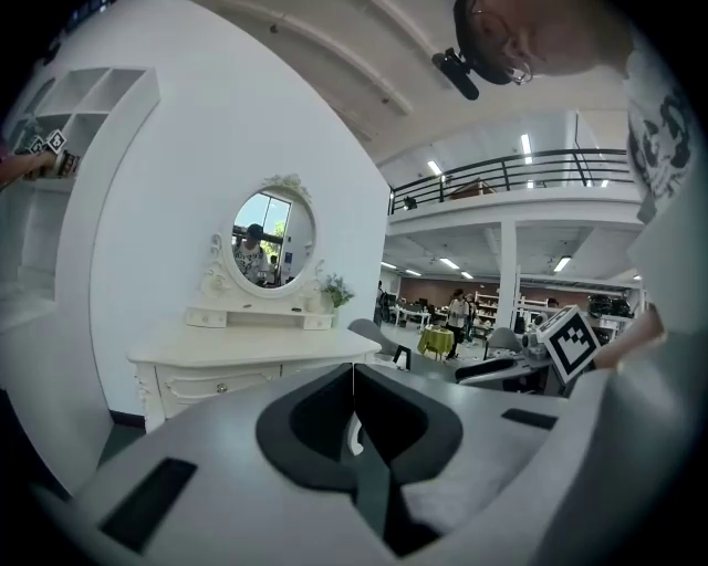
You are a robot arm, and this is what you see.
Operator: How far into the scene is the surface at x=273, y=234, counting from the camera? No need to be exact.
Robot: I'd estimate 33 inches.
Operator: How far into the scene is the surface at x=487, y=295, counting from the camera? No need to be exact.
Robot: I'd estimate 187 inches.
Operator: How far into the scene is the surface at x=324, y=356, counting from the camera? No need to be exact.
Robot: I'd estimate 24 inches.
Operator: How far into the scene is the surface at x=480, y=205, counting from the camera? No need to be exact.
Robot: I'd estimate 84 inches.
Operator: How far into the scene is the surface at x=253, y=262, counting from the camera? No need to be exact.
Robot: I'd estimate 31 inches.
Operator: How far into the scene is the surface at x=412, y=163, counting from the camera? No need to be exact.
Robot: I'd estimate 175 inches.
